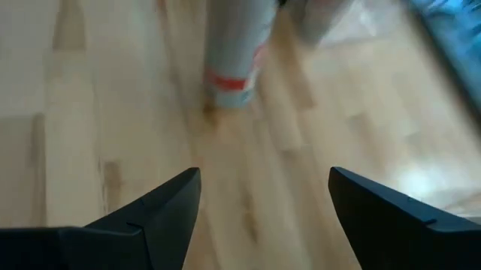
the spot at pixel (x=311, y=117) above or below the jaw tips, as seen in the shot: above
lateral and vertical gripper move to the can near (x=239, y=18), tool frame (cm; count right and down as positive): -1.5, -7.4
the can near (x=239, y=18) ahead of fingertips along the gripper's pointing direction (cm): 11.3
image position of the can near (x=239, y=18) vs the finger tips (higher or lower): higher
